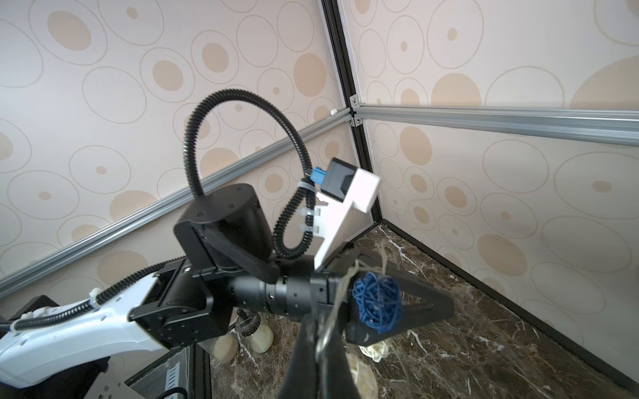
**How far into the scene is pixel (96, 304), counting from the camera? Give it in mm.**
211 mm.

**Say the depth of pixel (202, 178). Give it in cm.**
60.2 cm.

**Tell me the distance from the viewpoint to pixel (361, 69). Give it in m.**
0.632 m.

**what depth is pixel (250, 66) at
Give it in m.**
0.571 m.

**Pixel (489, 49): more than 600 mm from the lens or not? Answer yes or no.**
No.

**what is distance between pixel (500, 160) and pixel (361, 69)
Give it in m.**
0.410 m.

